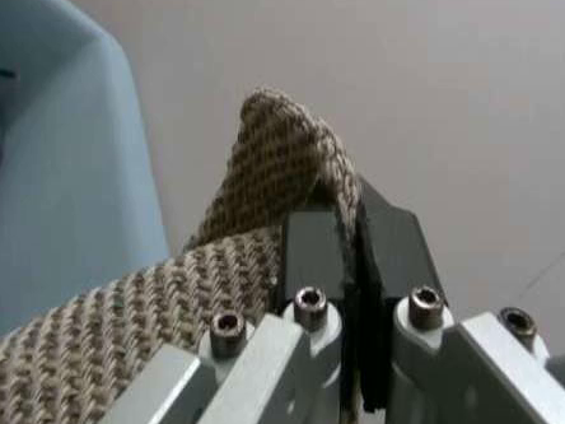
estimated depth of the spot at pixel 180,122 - 1.198m
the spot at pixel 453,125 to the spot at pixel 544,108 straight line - 0.161m
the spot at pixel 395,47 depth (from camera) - 0.958m
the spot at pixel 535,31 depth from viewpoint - 0.810m
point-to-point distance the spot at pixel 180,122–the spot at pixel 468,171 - 0.788m
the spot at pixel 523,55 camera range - 0.803m
